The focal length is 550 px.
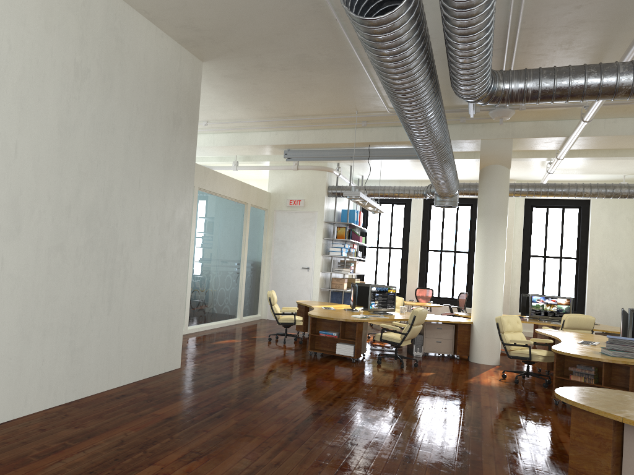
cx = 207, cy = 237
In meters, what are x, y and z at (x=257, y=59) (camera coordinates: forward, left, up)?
(7.72, -0.70, 2.51)

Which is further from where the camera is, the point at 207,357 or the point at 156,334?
the point at 207,357

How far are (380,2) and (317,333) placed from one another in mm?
6507

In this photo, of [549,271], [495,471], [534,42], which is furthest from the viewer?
[549,271]

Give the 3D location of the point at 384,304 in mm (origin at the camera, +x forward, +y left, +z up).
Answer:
(10773, -3482, -1318)

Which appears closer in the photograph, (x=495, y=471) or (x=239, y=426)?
(x=495, y=471)

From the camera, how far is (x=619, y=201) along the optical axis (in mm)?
14801

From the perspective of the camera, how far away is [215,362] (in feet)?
27.8

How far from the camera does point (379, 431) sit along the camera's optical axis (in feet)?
18.0

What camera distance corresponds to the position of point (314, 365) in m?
8.76

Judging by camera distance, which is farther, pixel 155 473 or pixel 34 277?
pixel 34 277

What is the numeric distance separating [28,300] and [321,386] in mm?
4118

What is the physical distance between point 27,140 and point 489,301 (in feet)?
28.9

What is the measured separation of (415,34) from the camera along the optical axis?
13.8 feet

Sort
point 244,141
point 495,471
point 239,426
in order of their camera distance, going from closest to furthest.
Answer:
point 495,471 → point 239,426 → point 244,141

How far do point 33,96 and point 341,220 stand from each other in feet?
40.0

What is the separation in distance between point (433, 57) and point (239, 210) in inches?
340

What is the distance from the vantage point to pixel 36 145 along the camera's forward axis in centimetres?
512

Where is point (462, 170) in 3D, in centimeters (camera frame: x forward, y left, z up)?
(1486, -690, 182)

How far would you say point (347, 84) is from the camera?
852 cm

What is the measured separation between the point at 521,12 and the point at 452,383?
16.9 feet

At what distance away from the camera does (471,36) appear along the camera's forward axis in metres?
4.03

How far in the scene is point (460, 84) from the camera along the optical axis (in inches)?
202
